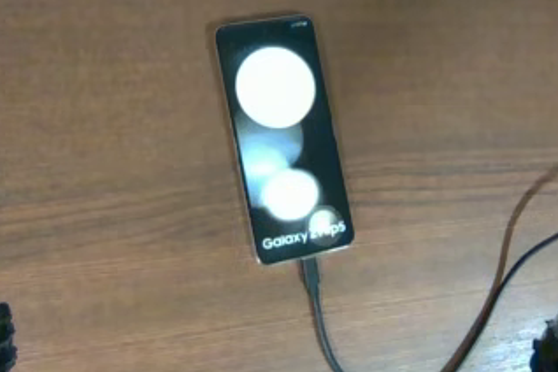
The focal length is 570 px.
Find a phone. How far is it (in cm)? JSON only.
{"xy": [276, 95], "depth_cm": 39.6}
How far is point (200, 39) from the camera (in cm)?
39.6
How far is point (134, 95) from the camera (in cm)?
38.0
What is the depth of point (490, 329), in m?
0.43
